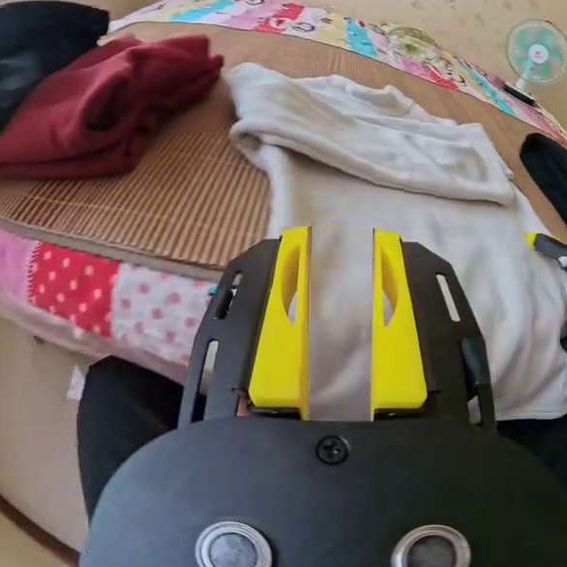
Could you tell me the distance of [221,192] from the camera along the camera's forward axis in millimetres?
269

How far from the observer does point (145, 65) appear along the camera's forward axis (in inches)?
9.49

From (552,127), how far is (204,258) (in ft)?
5.00

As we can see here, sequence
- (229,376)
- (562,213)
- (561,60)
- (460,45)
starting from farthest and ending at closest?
(460,45), (561,60), (562,213), (229,376)

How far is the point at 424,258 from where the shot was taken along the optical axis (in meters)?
0.10

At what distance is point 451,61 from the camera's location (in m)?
0.86

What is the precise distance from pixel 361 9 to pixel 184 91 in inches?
53.20

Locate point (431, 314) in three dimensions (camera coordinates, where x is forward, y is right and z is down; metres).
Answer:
(0.078, 0.045, 0.011)

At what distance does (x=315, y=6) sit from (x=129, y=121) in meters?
1.44

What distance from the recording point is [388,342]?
0.07 m

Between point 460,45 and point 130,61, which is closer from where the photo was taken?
point 130,61

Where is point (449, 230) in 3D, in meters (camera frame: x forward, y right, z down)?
(0.273, 0.188, -0.056)

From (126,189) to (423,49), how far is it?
1267 millimetres

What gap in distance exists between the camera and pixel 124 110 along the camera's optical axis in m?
0.24

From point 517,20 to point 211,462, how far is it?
1.96 metres

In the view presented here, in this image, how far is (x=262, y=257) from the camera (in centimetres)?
10.6

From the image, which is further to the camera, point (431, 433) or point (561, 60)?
point (561, 60)

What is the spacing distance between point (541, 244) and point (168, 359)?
0.44 metres

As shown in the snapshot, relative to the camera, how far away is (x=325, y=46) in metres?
0.61

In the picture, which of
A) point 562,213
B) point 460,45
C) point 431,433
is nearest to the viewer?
point 431,433

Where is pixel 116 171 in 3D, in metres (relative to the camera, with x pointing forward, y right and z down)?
(0.262, -0.187, -0.111)

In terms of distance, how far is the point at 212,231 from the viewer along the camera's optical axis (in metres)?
0.24

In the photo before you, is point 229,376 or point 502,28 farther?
point 502,28
